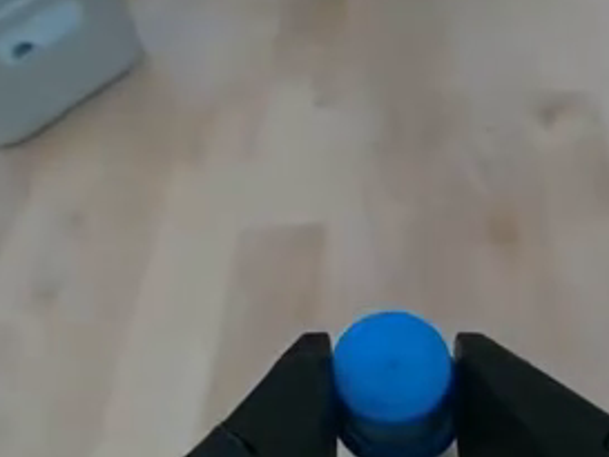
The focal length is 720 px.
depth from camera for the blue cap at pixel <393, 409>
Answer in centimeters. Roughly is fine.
9
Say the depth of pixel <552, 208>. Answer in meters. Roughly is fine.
0.33
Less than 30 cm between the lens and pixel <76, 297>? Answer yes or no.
no
